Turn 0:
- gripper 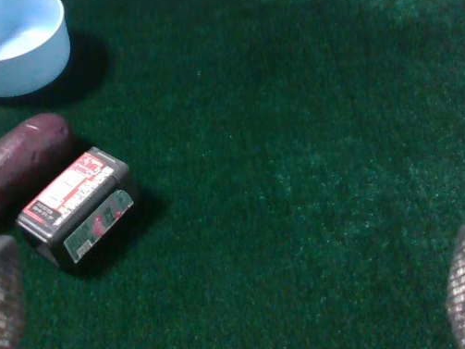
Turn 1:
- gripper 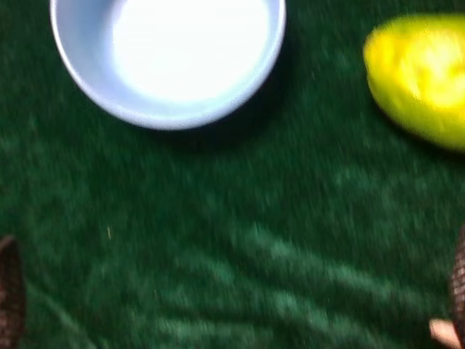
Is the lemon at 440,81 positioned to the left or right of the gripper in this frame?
right
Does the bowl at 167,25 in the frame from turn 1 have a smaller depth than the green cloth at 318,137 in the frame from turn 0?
yes
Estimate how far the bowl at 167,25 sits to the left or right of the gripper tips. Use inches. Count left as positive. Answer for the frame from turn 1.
1.2
